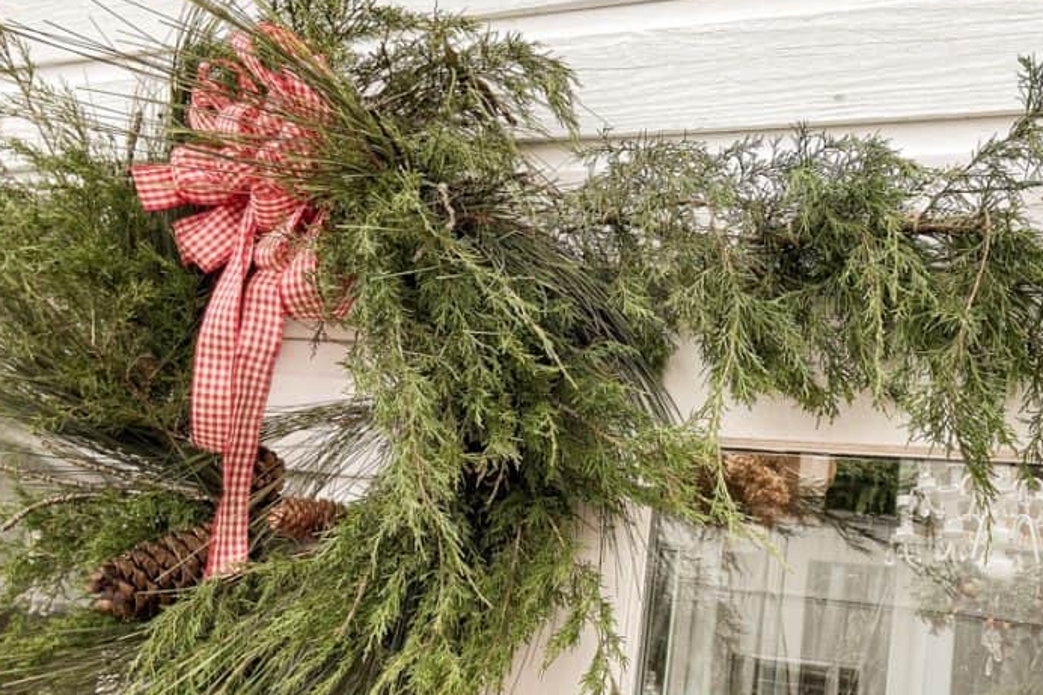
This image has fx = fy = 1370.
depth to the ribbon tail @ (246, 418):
45in.
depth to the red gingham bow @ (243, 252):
46in.
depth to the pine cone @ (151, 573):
44in.
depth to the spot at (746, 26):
47in.
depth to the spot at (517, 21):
51in.
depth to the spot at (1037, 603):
42in.
